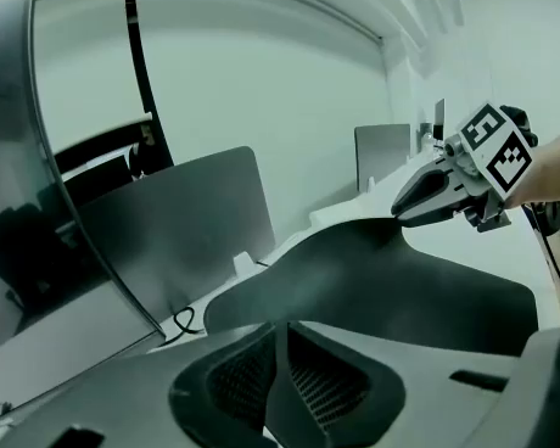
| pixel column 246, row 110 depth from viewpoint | 23.4 inches |
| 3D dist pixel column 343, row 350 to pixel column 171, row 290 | 12.4 inches |
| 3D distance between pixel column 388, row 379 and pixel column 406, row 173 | 41.0 inches |
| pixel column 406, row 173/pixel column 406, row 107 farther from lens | Pixel column 406, row 107 |
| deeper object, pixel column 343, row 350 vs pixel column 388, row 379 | Pixel column 343, row 350 |
